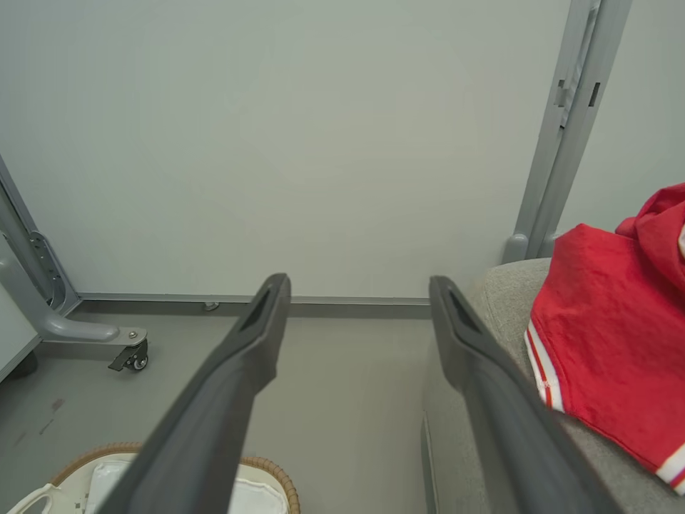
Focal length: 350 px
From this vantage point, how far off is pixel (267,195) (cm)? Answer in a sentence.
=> The distance between the lens and pixel (267,195) is 64.2 cm.
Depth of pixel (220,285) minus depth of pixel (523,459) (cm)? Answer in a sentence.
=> How much farther pixel (220,285) is than pixel (523,459) from the camera: 70.1 cm.
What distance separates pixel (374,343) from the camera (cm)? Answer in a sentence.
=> The distance from the camera to pixel (374,343) is 74.4 cm.
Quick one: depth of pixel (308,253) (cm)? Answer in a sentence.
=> Pixel (308,253) lies at roughly 70.4 cm from the camera.
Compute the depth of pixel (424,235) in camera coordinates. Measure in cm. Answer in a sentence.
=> Looking through the camera, pixel (424,235) is about 66.8 cm away.
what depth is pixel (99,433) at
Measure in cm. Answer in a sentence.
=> The distance from the camera to pixel (99,433) is 59.0 cm.
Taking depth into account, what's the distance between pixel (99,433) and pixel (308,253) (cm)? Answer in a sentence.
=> From pixel (99,433) to pixel (308,253) it is 48.2 cm.
